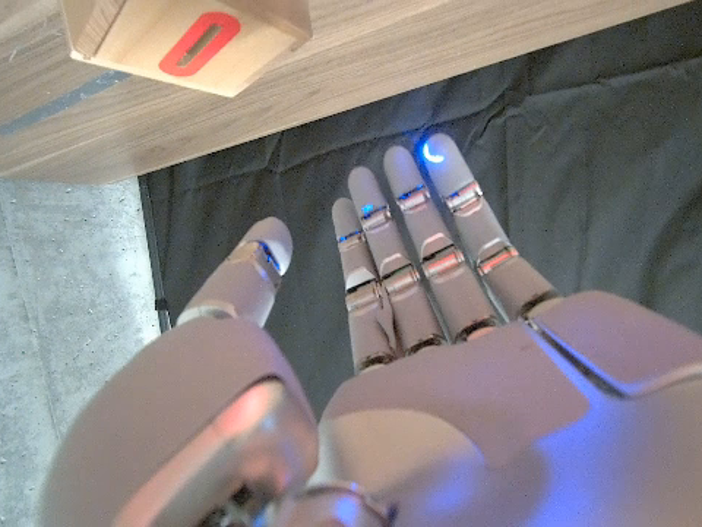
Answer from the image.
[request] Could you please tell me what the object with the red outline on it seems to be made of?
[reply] It seems to be made of light-coloured wood.
[request] Is the spot seen at (193, 37) more remote from the camera than the spot at (68, 327)?
[reply] no
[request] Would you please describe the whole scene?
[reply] A robotic hand with pale, jointed fingers and metallic hinges reaches into view, with blue and reddish light on parts of it. Near the top left, a light wooden object with a red rounded outline around a slot sits on a wood-grain surface. Behind the hand are a dark, wrinkled cloth and a patch of grey, mottled surface.
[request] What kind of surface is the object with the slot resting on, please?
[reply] A wood-grain tabletop
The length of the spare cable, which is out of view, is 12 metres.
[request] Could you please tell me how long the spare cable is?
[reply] The spare cable is 12 metres long.
